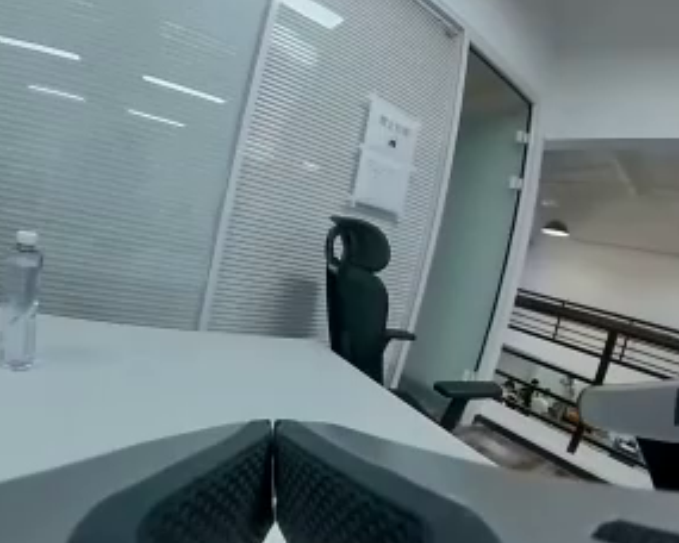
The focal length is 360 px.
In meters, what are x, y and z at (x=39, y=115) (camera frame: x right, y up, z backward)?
(-0.859, 0.459, -0.761)

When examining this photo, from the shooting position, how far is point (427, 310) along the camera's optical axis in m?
2.19

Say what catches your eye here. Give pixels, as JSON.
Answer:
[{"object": "clear water bottle", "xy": [17, 301]}]

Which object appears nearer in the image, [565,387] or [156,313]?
[156,313]

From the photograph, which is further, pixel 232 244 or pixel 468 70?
pixel 468 70

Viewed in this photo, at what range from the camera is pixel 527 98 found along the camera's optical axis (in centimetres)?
231.0

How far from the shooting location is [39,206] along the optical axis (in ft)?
2.67

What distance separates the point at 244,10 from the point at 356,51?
517 millimetres

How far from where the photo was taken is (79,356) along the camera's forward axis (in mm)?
565

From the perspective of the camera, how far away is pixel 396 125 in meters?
1.58

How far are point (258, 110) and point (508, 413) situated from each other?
9.190ft

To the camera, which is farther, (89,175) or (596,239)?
(596,239)

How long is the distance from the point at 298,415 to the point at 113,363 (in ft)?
1.21

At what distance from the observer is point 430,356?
90.97 inches

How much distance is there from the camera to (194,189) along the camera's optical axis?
1099 millimetres

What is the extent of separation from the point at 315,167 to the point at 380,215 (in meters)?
0.40

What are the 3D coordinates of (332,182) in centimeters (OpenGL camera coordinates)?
(-2.4, 36.2, -143.0)

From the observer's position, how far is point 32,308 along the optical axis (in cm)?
45.1
